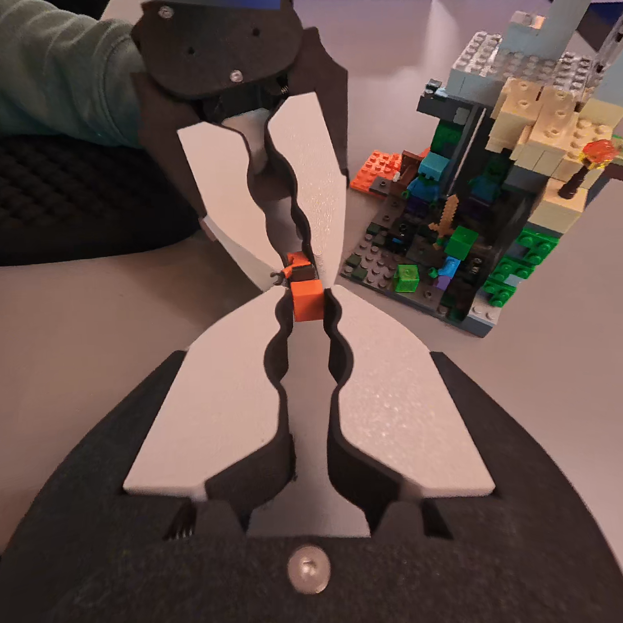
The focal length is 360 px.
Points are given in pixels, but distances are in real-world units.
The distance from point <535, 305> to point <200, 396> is 225 mm.
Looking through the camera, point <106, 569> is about 53 mm away.
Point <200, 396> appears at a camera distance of 81 mm.
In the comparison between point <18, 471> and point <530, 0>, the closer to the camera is point <18, 471>.
